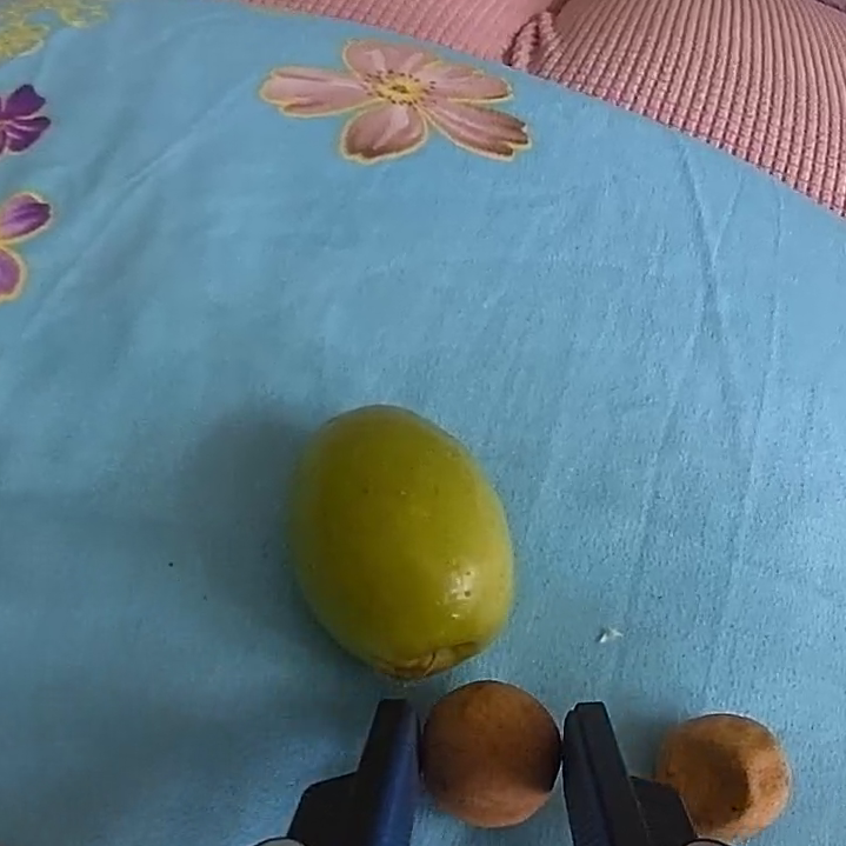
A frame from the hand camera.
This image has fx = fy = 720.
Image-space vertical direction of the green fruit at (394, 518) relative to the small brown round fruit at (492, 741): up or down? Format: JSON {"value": "up"}
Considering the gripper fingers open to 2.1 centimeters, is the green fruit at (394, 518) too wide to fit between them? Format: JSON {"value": true}
